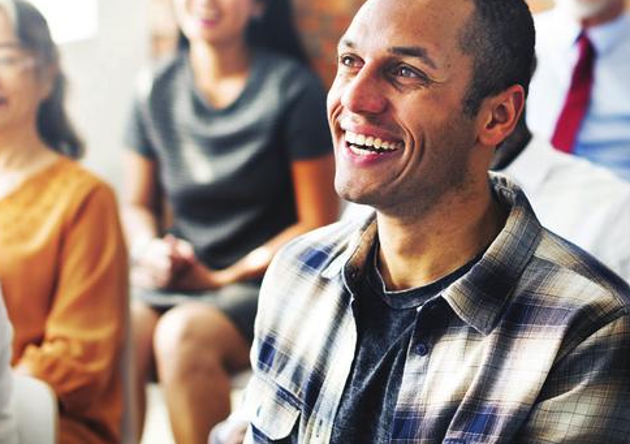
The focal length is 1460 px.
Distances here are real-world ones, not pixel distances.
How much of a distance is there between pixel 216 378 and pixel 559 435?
1755 mm

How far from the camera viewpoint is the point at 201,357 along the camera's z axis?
315 cm

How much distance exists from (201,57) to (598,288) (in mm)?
2119

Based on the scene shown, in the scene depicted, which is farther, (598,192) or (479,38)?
(598,192)

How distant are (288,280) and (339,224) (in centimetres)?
10

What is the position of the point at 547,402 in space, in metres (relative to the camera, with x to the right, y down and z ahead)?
(0.24, 0.18, 1.48)

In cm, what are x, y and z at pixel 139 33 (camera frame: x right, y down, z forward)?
(-61, -66, 516)

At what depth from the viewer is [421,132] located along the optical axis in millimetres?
1595

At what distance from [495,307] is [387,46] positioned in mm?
313

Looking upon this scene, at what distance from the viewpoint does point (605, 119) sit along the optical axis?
11.0 ft

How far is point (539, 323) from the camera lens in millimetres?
1516

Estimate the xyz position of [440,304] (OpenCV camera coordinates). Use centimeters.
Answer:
(14, 9, 157)

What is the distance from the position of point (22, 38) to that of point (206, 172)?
672mm

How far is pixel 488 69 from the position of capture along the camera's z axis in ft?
5.35

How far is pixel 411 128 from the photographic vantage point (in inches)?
62.9

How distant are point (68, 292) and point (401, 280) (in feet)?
3.86

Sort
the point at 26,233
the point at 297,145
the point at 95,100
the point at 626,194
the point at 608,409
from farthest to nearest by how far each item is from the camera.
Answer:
the point at 95,100 → the point at 297,145 → the point at 26,233 → the point at 626,194 → the point at 608,409

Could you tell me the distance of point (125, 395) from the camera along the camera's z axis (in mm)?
2729

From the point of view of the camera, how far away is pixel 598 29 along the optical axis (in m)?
3.51

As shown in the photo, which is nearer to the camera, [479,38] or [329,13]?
[479,38]

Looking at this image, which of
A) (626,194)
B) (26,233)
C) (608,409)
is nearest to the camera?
(608,409)

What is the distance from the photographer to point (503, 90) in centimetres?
164

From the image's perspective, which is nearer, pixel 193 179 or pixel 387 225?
pixel 387 225
